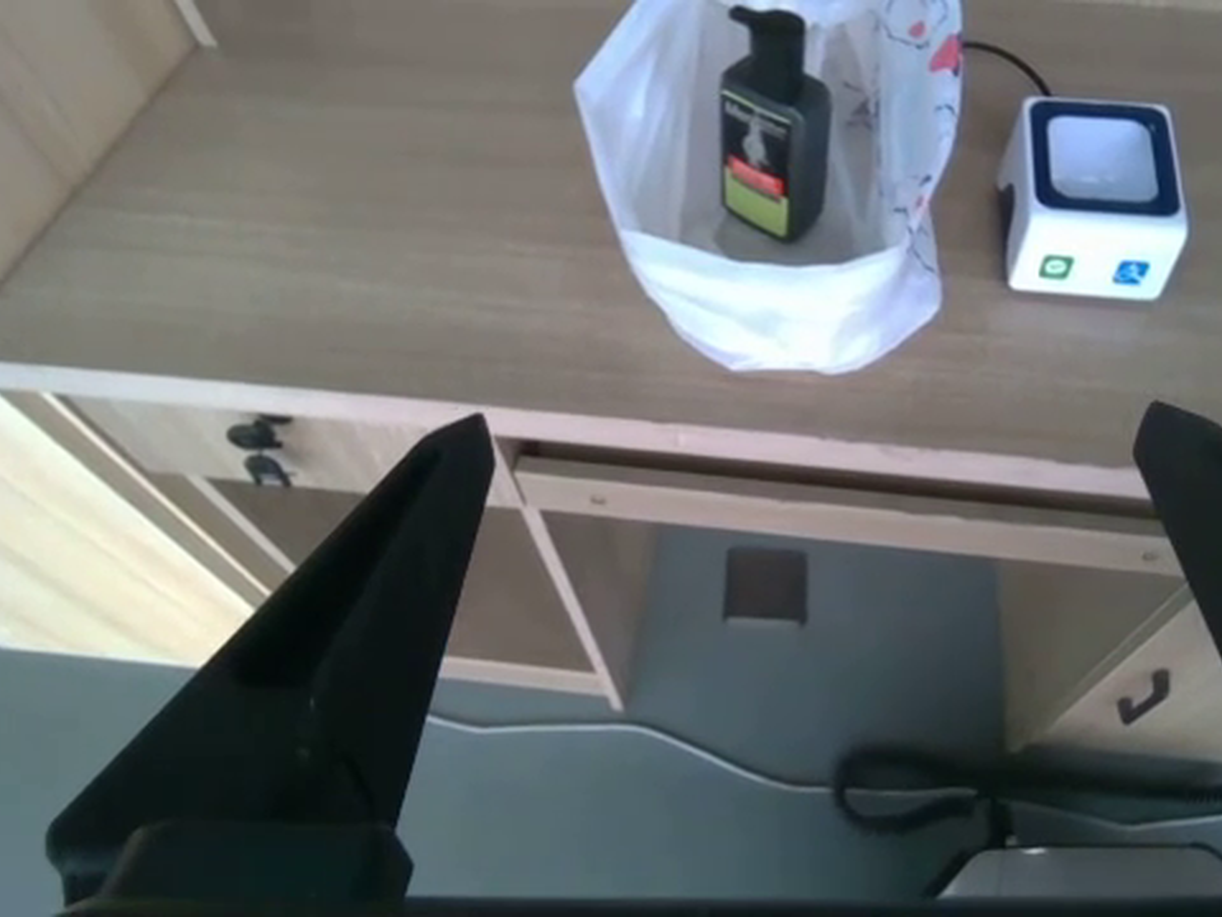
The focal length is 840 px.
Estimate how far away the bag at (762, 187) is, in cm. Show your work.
True span: about 17.9 cm
Edges: (599, 187), (938, 187)
Span in the image = 938 - 599 = 339 px
Depth = focal length * true span / span in the image = 840 * 17.9 / 339 = 44.4 cm
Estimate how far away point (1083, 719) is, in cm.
87.7
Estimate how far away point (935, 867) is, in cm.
99.6
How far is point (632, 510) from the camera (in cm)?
58.3
